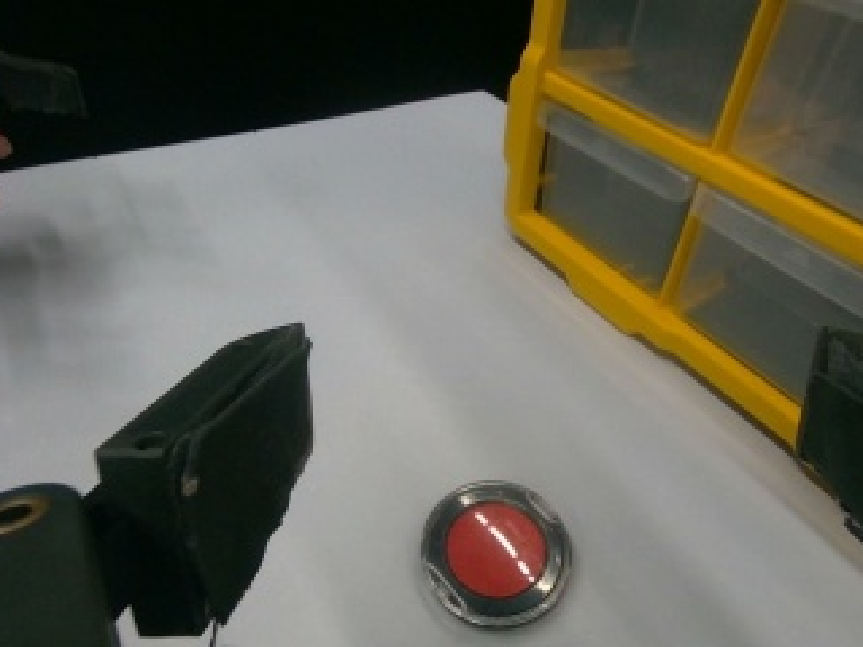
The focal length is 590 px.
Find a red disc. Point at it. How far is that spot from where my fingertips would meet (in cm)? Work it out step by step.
Where the fingertips would meet: pixel (541, 357), depth: about 11.2 cm
Red disc: pixel (494, 545), depth: about 23.9 cm
Ahead = object depth - fingertip depth = 23.9 - 11.2 = 12.7 cm
Right of the fingertips: about -0.9 cm
Down from the fingertips: about 8.5 cm
Total distance = sqrt(ahead^2 + right^2 + down^2) = sqrt(12.7^2 + (-0.9)^2 + 8.5^2) = 15.3 cm
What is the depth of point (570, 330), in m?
0.356
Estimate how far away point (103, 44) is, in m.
0.452
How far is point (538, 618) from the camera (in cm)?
22.2
